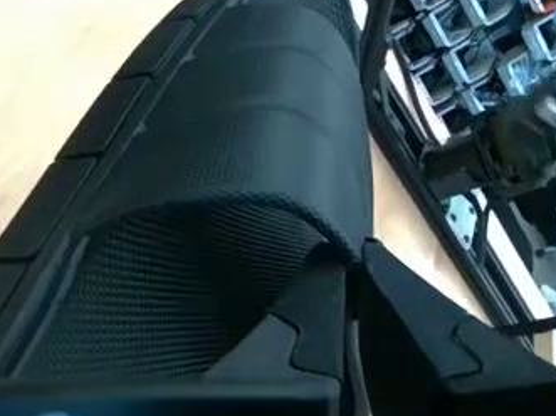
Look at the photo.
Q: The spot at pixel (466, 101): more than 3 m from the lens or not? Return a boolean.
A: False
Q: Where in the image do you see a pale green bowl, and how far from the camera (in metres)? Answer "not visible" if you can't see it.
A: not visible
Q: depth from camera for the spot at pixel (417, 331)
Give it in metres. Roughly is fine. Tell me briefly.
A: Roughly 0.07 m.
